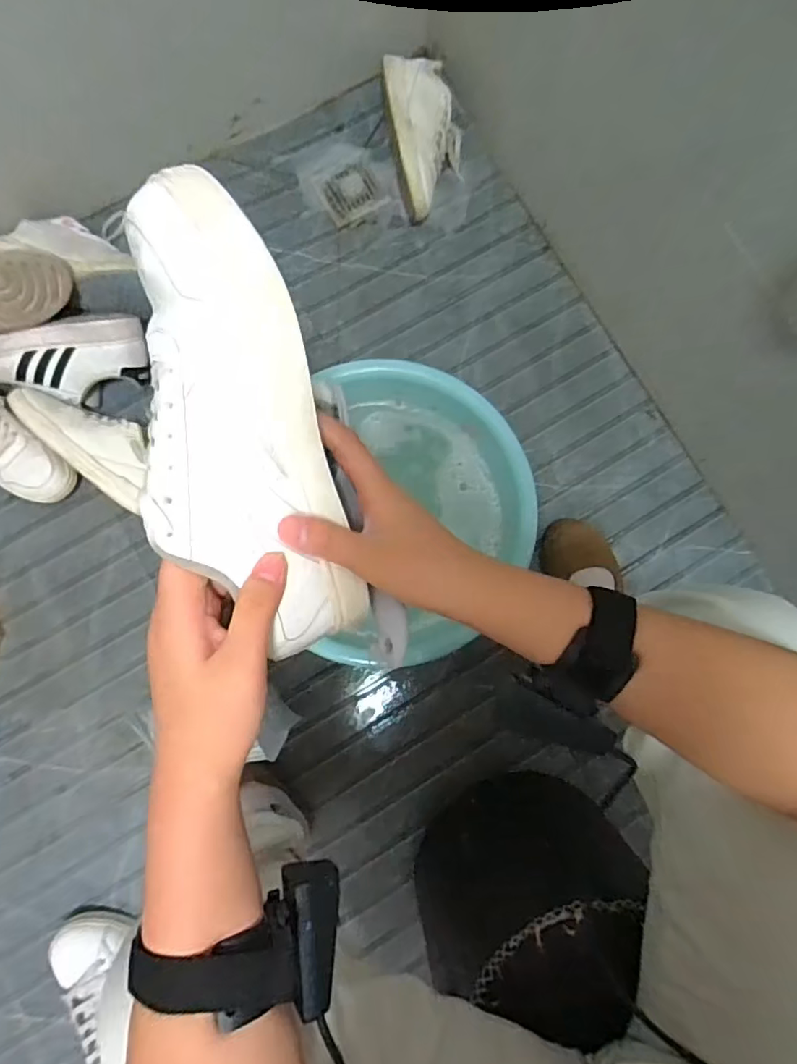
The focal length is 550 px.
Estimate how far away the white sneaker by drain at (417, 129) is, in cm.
83.3
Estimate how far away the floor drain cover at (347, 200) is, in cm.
87.0
